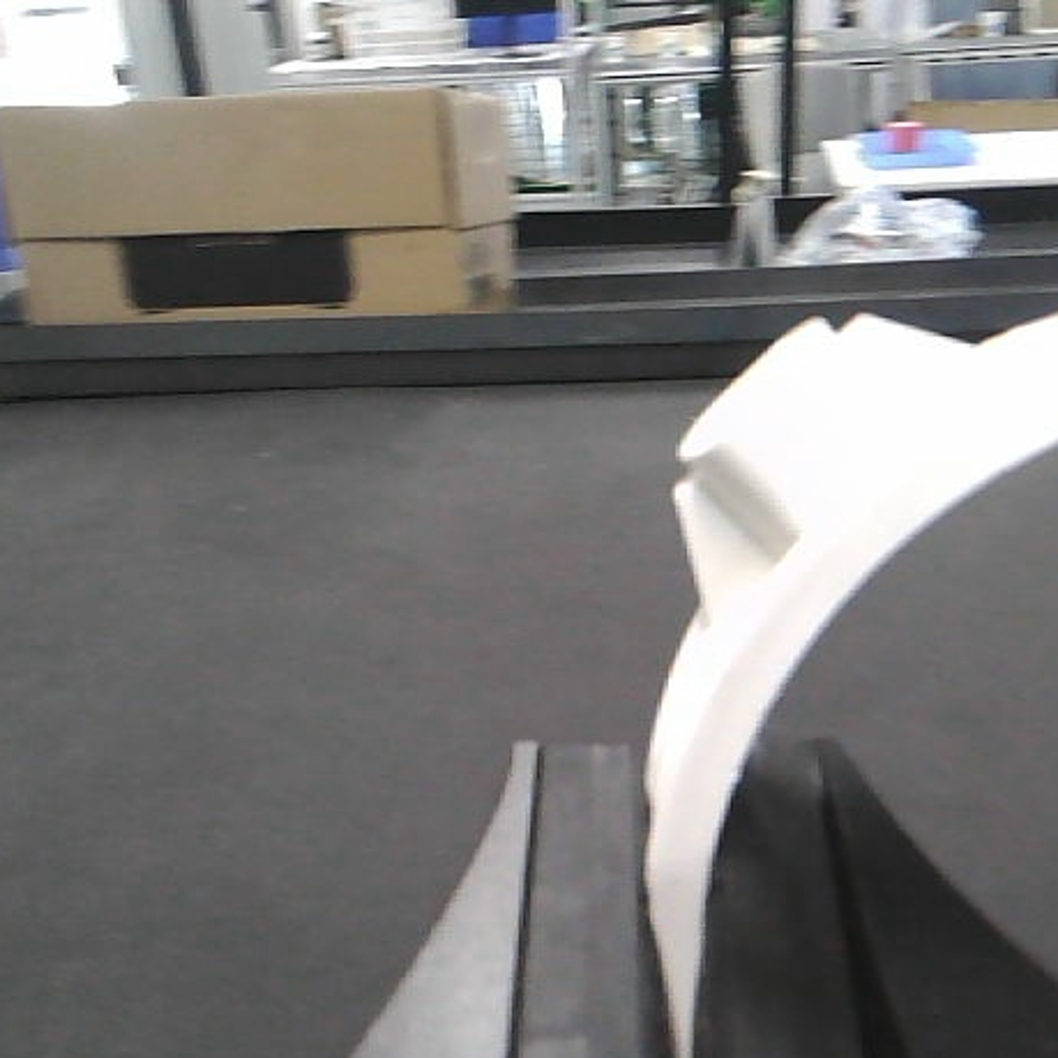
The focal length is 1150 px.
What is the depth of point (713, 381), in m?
1.117
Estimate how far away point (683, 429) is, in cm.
102.0
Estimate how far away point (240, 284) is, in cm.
112.0
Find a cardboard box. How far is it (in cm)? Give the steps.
Pixel: (250, 194)
Edge pixels: (5, 212), (512, 198)
Apparent size = √((512 - 5)² + (212 - 198)²) = 507 px
Physical size ≈ 47.7 cm
Distance from the camera = focal length · physical size / apparent size = 1150 · 47.7 / 507 = 108.2 cm
